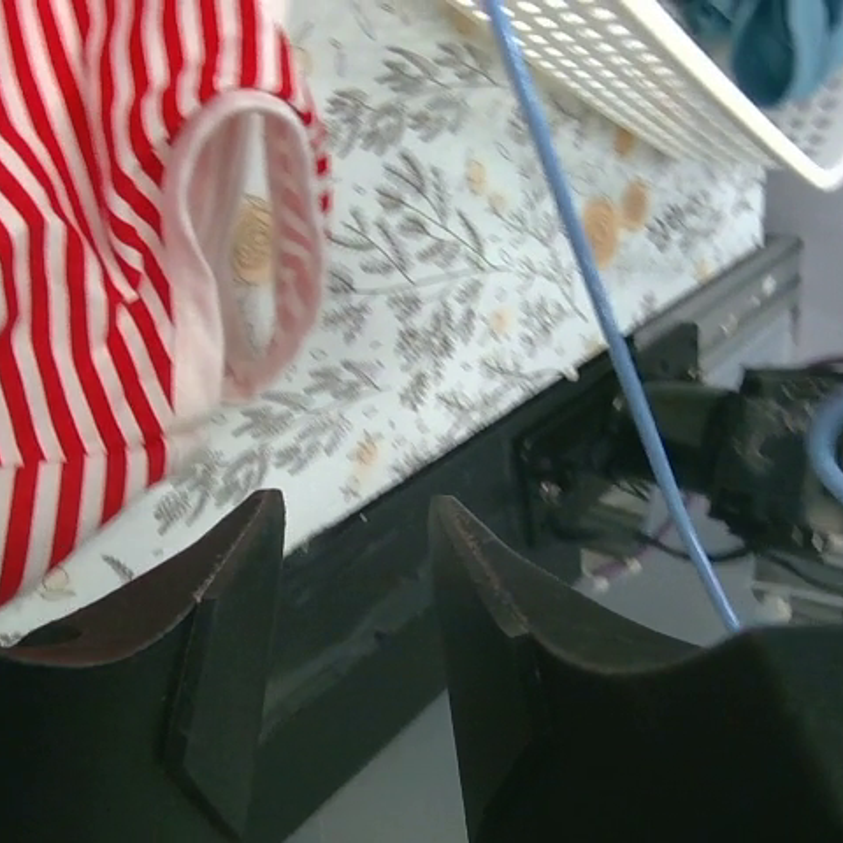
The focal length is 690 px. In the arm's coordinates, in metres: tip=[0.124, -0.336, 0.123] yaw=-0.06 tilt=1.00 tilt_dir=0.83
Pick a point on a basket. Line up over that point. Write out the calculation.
Basket: at (622, 53)
Spot straight below the gripper: (137, 445)
Gap right in the image ≈ 0.161 m
Gap up in the image ≈ 0.138 m
Image right, in the arm's axes = (cos(yaw), sin(yaw)) = (cos(-0.06), sin(-0.06)) = (0.998, -0.060)
Image up, in the arm's axes = (-sin(yaw), cos(yaw)) = (0.060, 0.998)
Move = gap right × image right + gap up × image up = 0.161 × (0.998, -0.060) + 0.138 × (0.060, 0.998) = (0.169, 0.128) m
New position = tip + move = (0.124, -0.336) + (0.169, 0.128) = (0.293, -0.208) m
Distance to move = √(0.169² + 0.128²) = 0.212 m
Lined up to begin with (within 0.02 m)? 0.212 ≥ 0.02, so no
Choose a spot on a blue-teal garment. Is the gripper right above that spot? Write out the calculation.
Blue-teal garment: at (789, 44)
Spot straight below the gripper: (137, 445)
Gap right in the image ≈ 0.320 m
Gap up in the image ≈ 0.180 m
Image right, in the arm's axes = (cos(yaw), sin(yaw)) = (cos(-0.06), sin(-0.06)) = (0.998, -0.060)
Image up, in the arm's axes = (-sin(yaw), cos(yaw)) = (0.060, 0.998)
Move = gap right × image right + gap up × image up = 0.320 × (0.998, -0.060) + 0.180 × (0.060, 0.998) = (0.330, 0.160) m
New position = tip + move = (0.124, -0.336) + (0.330, 0.160) = (0.454, -0.176) m
Distance to move = √(0.330² + 0.160²) = 0.367 m
Lined up (within 0.02 m)? 0.367 ≥ 0.02, so no
